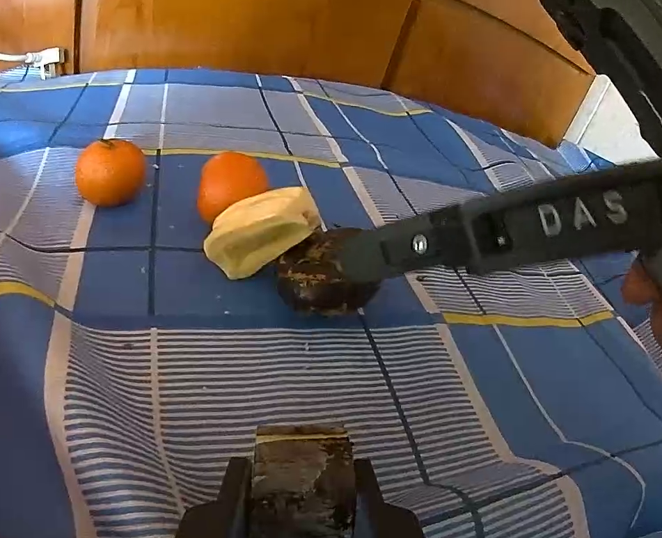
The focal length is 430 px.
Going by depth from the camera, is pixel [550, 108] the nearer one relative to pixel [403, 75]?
No

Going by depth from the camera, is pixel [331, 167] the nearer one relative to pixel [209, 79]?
Yes

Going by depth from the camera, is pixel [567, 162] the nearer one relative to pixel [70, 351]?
No

